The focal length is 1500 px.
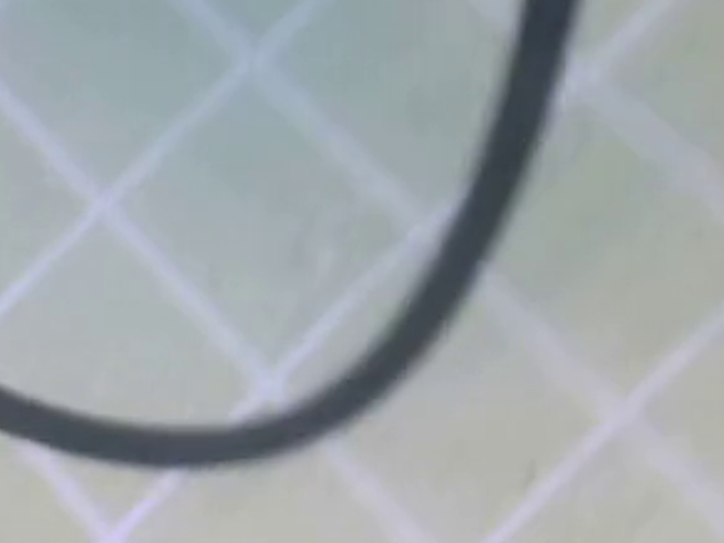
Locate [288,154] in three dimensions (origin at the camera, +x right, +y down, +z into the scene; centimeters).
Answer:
(-1.4, -2.2, 28.3)

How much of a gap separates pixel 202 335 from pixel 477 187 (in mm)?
58

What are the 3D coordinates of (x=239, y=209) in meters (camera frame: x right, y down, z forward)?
(-0.023, -0.012, 0.283)

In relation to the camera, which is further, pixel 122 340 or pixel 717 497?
pixel 122 340

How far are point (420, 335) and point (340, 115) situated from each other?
0.046 metres

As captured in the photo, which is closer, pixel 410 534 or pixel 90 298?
pixel 410 534

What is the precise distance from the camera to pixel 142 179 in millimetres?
290

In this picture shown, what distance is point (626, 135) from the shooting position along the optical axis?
26.6 cm

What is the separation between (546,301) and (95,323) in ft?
0.280

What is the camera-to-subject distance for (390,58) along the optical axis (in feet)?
0.926

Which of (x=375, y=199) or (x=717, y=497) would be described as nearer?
(x=717, y=497)

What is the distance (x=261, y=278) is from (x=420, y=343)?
0.033 meters

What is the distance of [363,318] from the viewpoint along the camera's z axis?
27.1 centimetres

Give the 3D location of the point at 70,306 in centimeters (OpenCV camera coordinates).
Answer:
(-5.5, 0.6, 28.8)

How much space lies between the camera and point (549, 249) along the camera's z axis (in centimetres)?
26.5

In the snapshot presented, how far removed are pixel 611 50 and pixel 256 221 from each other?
0.239ft

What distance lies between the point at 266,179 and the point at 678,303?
0.080 meters

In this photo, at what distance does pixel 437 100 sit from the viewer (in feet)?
0.911

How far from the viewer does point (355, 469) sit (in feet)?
0.871

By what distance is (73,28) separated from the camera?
30.2 cm

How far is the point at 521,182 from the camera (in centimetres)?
26.9
